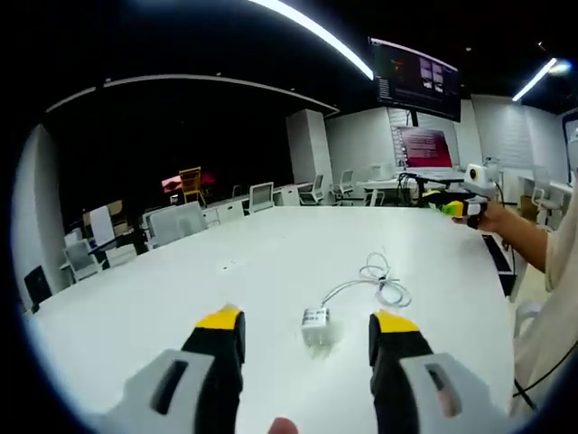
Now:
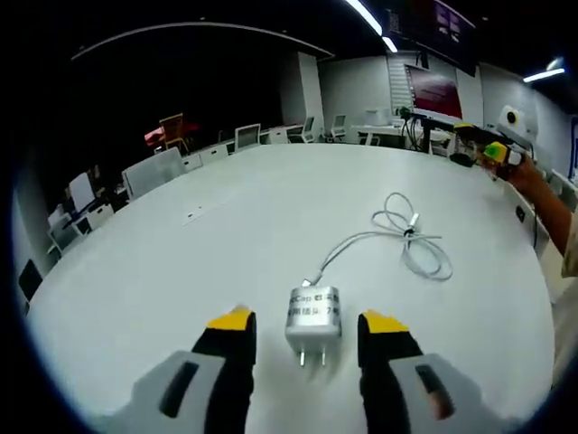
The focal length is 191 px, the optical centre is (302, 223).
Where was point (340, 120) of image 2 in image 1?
[347, 176]
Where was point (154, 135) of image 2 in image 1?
[171, 182]
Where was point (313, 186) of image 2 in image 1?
[320, 248]
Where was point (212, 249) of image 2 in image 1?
[248, 291]
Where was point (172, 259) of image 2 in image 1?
[215, 297]
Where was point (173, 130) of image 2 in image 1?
[191, 182]
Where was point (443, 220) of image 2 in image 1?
[414, 267]
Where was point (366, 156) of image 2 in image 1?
[364, 219]
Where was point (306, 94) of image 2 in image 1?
[315, 151]
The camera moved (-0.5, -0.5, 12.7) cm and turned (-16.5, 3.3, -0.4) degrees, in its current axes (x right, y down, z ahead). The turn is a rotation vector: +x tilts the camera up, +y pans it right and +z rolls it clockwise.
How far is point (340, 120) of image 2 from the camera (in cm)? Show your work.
Same point in image 1: (347, 176)
Lens distortion: too large to triangulate
Depth by eye: about 368.8 cm
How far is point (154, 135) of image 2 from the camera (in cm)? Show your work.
Same point in image 1: (171, 182)
Lens distortion: too large to triangulate
Depth by eye: about 244.2 cm
